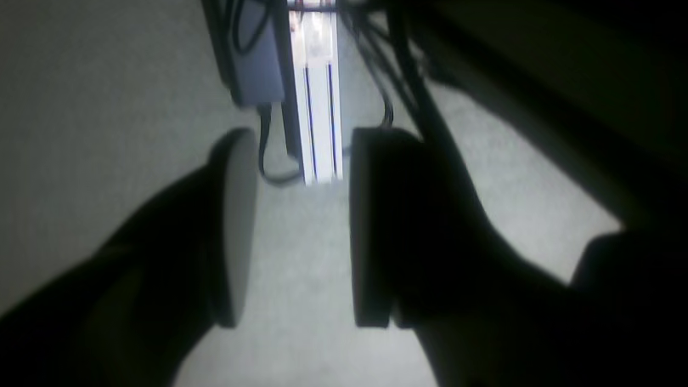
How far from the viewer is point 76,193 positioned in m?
0.729

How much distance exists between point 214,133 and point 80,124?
7.89 inches

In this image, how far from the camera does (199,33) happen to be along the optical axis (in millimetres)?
654

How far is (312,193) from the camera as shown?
73.2 cm

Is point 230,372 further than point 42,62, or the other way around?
point 230,372

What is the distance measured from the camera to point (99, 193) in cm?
73.8

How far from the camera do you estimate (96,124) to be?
68.3 centimetres

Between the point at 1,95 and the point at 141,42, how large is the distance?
21.8 cm

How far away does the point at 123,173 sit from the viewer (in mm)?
731

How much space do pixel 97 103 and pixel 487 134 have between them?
61.8cm

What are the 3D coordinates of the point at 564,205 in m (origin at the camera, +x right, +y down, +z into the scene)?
(0.409, 0.021, 0.884)

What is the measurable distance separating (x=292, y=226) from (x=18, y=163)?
43.8 cm

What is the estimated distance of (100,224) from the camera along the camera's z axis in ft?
2.512

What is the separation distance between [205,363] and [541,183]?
2.285ft

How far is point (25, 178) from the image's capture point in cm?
70.0

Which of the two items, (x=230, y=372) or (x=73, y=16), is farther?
(x=230, y=372)

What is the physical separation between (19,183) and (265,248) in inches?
15.85

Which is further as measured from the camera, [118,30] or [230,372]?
[230,372]

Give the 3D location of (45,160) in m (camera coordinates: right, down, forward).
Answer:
(-0.468, -0.052, 0.693)

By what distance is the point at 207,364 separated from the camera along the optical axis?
0.852 meters

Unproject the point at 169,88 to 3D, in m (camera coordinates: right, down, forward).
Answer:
(-0.265, -0.160, 0.682)
